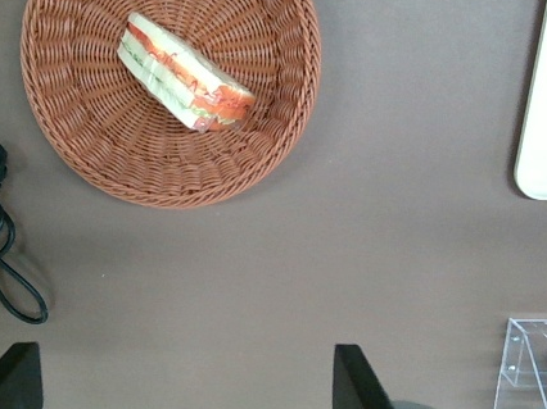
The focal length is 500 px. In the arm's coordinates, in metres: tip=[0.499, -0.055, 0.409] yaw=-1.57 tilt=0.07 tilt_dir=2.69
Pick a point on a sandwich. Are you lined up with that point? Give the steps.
Sandwich: pixel (184, 75)
Spot straight below the gripper: (224, 162)
Gap right in the picture ≈ -0.032 m
Gap up in the picture ≈ 0.092 m
Picture right, in the arm's axes = (cos(yaw), sin(yaw)) = (cos(-1.57), sin(-1.57)) = (0.001, -1.000)
Picture up, in the arm's axes = (-sin(yaw), cos(yaw)) = (1.000, 0.001)
Move = gap right × picture right + gap up × picture up = -0.032 × (0.001, -1.000) + 0.092 × (1.000, 0.001) = (0.092, 0.032) m
Target = tip + move = (0.499, -0.055) + (0.092, 0.032) = (0.591, -0.023) m
Length of the move = √(0.092² + 0.032²) = 0.097 m
Lined up (within 0.02 m)? 0.097 ≥ 0.02, so no
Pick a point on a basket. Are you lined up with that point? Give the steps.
Basket: pixel (71, 122)
Spot straight below the gripper: (224, 162)
Gap right in the picture ≈ -0.160 m
Gap up in the picture ≈ 0.045 m
Picture right, in the arm's axes = (cos(yaw), sin(yaw)) = (cos(-1.57), sin(-1.57)) = (0.001, -1.000)
Picture up, in the arm's axes = (-sin(yaw), cos(yaw)) = (1.000, 0.001)
Move = gap right × picture right + gap up × picture up = -0.160 × (0.001, -1.000) + 0.045 × (1.000, 0.001) = (0.045, 0.160) m
Target = tip + move = (0.499, -0.055) + (0.045, 0.160) = (0.544, 0.105) m
Length of the move = √(0.045² + 0.160²) = 0.166 m
Lined up (within 0.02 m)? 0.166 ≥ 0.02, so no
